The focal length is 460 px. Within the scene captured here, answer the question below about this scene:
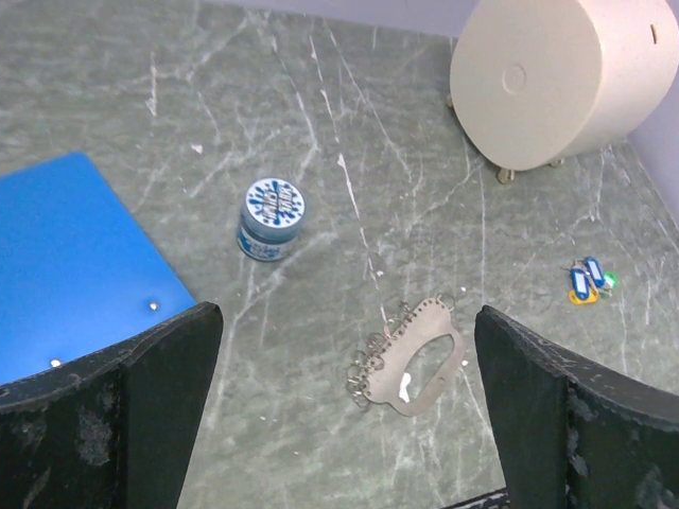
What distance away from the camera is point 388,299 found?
527mm

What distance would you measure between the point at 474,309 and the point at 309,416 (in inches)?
9.57

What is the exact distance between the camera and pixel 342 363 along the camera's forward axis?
0.48 meters

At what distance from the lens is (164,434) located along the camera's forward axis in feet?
0.36

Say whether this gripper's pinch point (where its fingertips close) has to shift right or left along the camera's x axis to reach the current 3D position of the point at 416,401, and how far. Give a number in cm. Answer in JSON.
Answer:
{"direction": "right", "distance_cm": 7.9}

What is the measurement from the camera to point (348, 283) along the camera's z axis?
1.708 ft

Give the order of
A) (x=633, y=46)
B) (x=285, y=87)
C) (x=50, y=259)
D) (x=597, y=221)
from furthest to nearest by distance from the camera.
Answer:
(x=597, y=221)
(x=285, y=87)
(x=633, y=46)
(x=50, y=259)

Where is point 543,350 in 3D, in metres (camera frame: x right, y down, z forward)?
(0.045, 0.021, 0.098)

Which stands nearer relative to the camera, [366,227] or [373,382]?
[373,382]

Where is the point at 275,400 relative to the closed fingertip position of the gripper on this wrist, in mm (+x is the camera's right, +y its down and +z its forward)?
(-63, 121, 291)

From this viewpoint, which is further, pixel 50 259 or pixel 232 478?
pixel 50 259

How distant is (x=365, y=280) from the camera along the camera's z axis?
1.737 feet

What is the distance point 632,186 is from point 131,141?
31.11 inches

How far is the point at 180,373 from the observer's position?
11.8 cm

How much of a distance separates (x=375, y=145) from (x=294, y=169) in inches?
5.05

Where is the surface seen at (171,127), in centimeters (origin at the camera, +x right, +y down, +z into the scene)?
(-19.7, -14.9, 55.0)

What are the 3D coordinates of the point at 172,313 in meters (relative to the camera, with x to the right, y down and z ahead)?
(-0.157, 0.056, 0.440)

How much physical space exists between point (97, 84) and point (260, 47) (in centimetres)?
22.3

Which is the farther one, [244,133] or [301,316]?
[244,133]

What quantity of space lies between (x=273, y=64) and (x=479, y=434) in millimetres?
546

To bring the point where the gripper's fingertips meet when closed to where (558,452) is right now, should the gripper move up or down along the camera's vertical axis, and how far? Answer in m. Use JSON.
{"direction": "down", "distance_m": 0.018}

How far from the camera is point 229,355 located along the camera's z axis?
17.62 inches

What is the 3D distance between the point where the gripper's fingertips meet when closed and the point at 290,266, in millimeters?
366

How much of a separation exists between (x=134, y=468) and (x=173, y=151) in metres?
0.49

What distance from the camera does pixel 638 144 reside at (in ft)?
2.88

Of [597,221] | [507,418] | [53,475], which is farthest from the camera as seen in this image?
[597,221]

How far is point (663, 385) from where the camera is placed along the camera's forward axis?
588 millimetres
